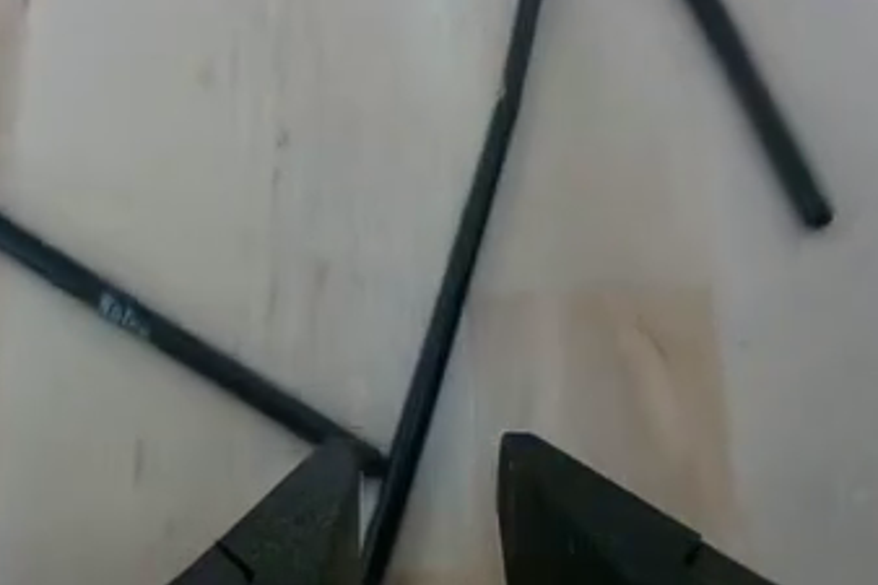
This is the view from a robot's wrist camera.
What depth does the camera see the thin black-handled paintbrush at column 489, row 167 at, in m? Just the number.
=> 0.150
For the fingers to point straight at the thin black-handled paintbrush at column 489, row 167, how much horizontal and vertical travel is needed, in m?
=> 0.015 right; 0.030 up
